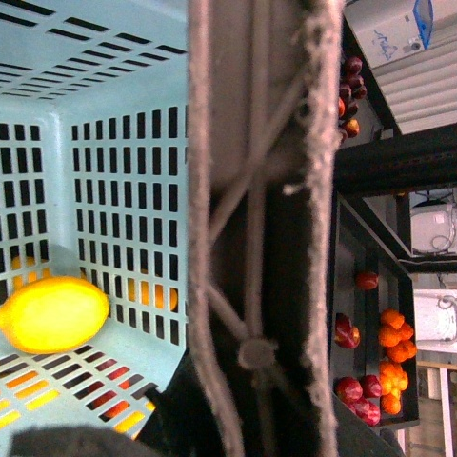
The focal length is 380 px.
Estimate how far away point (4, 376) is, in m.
0.283
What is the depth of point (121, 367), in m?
0.290
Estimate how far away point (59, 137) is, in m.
0.328
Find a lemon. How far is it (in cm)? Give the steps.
Location: (50, 316)
Edges: (32, 282), (75, 347)
Apparent size = √((75 − 32)² + (347 − 282)²) = 78 px
Physical size ≈ 6.2 cm
Depth = focal length × physical size ÷ apparent size = 380 × 6.2 ÷ 78 = 30.2 cm
